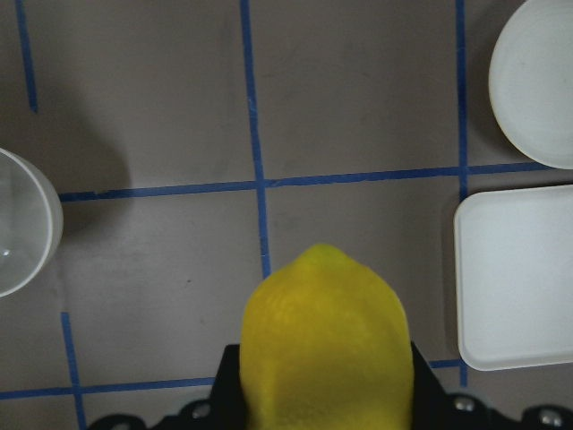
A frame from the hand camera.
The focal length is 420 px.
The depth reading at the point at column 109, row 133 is 47.1 cm.
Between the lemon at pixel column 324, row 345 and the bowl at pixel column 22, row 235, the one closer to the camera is the lemon.
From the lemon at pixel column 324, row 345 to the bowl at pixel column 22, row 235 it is 48.6 cm.
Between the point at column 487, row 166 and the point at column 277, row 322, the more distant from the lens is the point at column 487, row 166.
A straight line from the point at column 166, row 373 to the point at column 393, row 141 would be 39.2 cm long.
